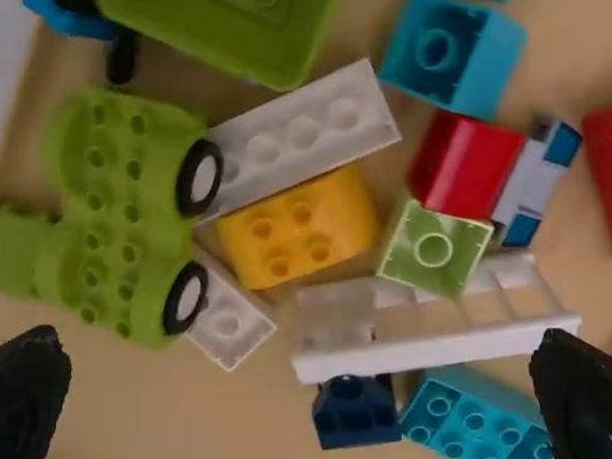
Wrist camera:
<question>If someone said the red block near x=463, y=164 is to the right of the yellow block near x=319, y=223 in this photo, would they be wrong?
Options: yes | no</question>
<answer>no</answer>
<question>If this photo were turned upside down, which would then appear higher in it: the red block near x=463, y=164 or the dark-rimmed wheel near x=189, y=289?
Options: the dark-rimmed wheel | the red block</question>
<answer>the dark-rimmed wheel</answer>
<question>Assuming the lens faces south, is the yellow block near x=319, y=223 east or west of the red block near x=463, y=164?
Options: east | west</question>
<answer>east</answer>
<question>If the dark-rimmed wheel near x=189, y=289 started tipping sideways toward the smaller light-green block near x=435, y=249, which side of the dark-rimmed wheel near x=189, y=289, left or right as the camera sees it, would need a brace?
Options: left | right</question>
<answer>right</answer>
